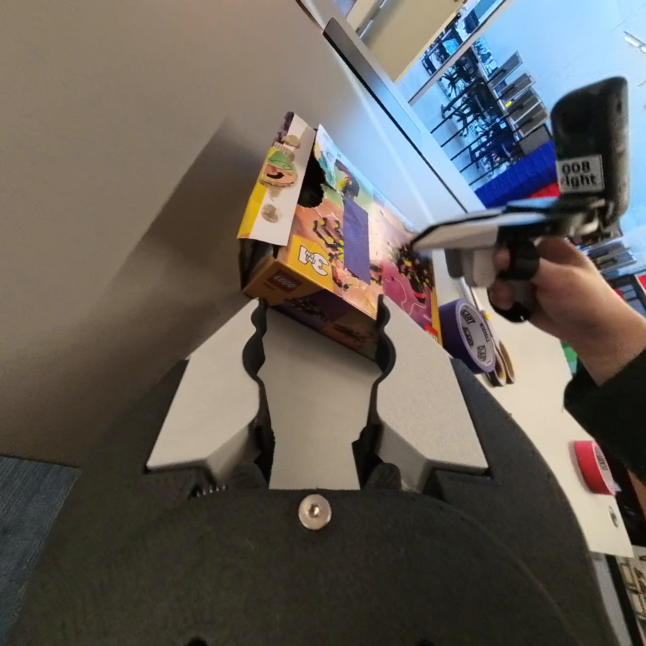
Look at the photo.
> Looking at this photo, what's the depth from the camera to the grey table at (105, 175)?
~140 mm
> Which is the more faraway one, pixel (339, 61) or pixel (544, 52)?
Pixel (544, 52)
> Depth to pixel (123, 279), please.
~130 mm
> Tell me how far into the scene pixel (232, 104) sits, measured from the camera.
~222 mm
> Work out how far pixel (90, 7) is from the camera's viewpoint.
~167 mm
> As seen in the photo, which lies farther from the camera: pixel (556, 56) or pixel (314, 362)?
Pixel (556, 56)
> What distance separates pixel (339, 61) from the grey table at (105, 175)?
~448 mm
